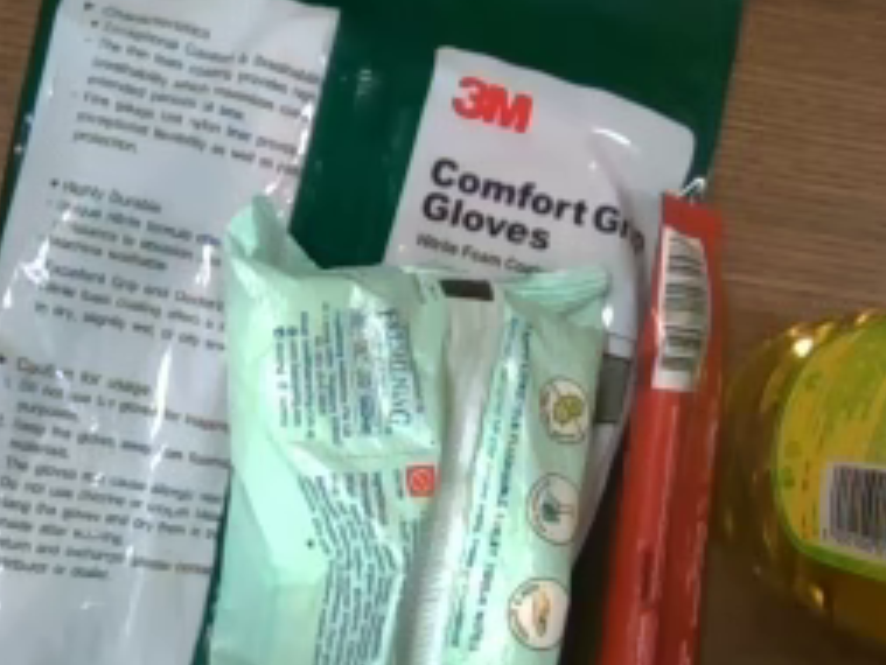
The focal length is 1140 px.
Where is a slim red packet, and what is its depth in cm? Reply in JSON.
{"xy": [649, 635], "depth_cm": 23.2}
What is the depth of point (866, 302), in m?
0.263
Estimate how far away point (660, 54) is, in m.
0.240
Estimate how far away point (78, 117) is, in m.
0.208
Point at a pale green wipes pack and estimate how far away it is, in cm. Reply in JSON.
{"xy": [414, 372], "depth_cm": 19.5}
